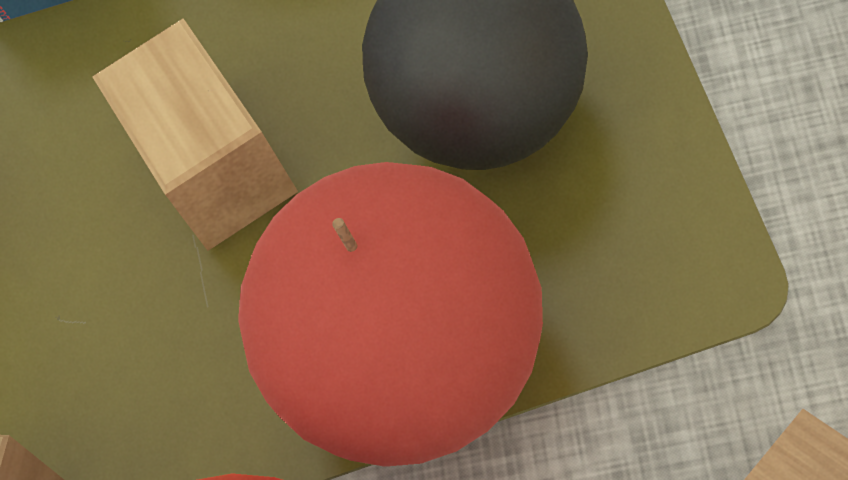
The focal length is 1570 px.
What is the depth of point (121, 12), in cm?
47.2
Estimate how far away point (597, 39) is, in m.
0.424
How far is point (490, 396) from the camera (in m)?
0.341
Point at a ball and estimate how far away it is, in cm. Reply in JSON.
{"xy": [474, 76], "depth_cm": 36.8}
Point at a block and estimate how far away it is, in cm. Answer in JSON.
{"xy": [195, 135], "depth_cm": 40.0}
